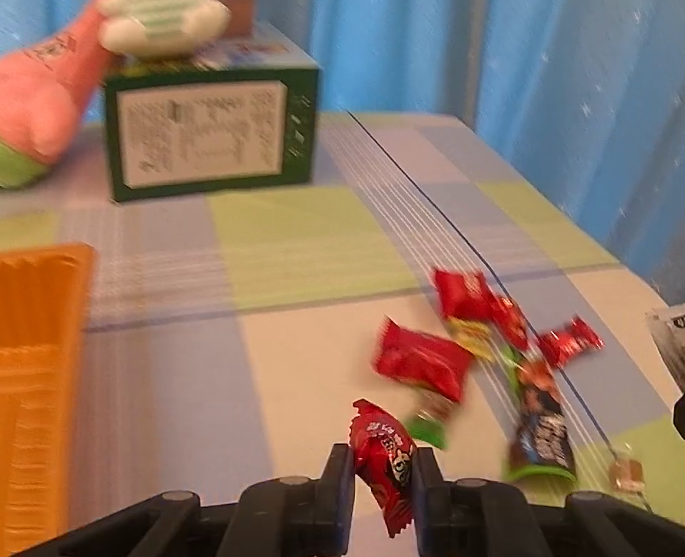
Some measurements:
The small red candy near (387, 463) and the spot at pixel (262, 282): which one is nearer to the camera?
Closer: the small red candy near (387, 463)
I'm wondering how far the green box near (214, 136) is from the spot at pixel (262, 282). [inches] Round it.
Approximately 7 in.
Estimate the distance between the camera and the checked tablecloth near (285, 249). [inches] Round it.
Looks like 18 in.
